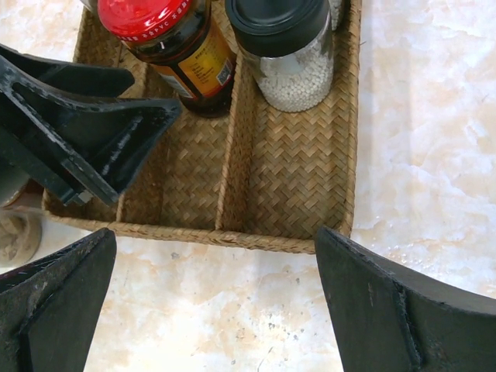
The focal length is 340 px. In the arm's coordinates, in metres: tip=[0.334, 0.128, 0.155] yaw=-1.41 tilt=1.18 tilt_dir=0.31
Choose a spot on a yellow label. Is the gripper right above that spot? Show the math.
Yellow label: at (206, 67)
Spot straight below the gripper: (276, 259)
Offset right in the picture ≈ -0.031 m
Offset up in the picture ≈ 0.135 m
Picture right, in the arm's axes = (cos(yaw), sin(yaw)) = (cos(-1.41), sin(-1.41)) = (0.160, -0.987)
Picture up, in the arm's axes = (-sin(yaw), cos(yaw)) = (0.987, 0.160)
Move = offset right × picture right + offset up × picture up = -0.031 × (0.160, -0.987) + 0.135 × (0.987, 0.160) = (0.128, 0.052) m
Goal = tip + move = (0.334, 0.128) + (0.128, 0.052) = (0.462, 0.180) m
Distance to move = √(0.128² + 0.052²) = 0.138 m
Lined up (within 0.02 m)? 0.138 ≥ 0.02, so no
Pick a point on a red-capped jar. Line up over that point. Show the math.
Red-capped jar: at (167, 31)
Spot straight below the gripper: (276, 259)
Offset right in the picture ≈ -0.039 m
Offset up in the picture ≈ 0.132 m
Picture right, in the arm's axes = (cos(yaw), sin(yaw)) = (cos(-1.41), sin(-1.41)) = (0.160, -0.987)
Picture up, in the arm's axes = (-sin(yaw), cos(yaw)) = (0.987, 0.160)
Move = offset right × picture right + offset up × picture up = -0.039 × (0.160, -0.987) + 0.132 × (0.987, 0.160) = (0.124, 0.060) m
Goal = tip + move = (0.334, 0.128) + (0.124, 0.060) = (0.458, 0.188) m
Distance to move = √(0.124² + 0.060²) = 0.138 m
Already lined up (within 0.02 m)? 0.138 ≥ 0.02, so no
